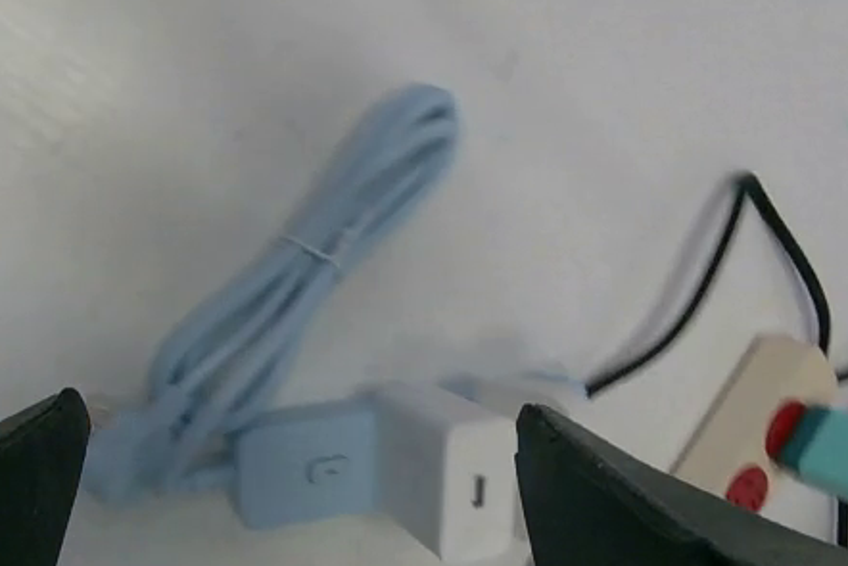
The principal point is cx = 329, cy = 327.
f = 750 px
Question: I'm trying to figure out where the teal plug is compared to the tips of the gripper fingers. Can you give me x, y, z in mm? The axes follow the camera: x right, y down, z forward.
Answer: (273, 49, 234)

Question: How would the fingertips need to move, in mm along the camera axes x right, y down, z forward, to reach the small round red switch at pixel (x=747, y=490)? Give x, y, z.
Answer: (236, 72, 261)

